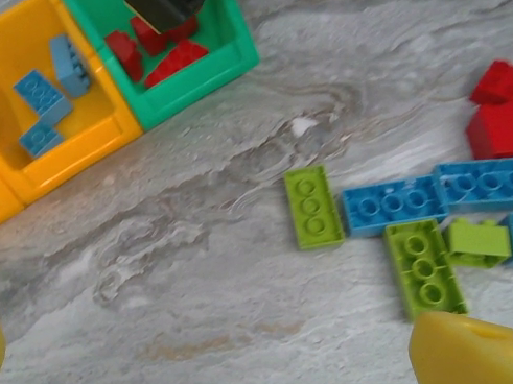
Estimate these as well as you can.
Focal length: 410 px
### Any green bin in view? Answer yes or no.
Yes

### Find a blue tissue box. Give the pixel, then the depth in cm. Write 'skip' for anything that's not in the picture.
skip

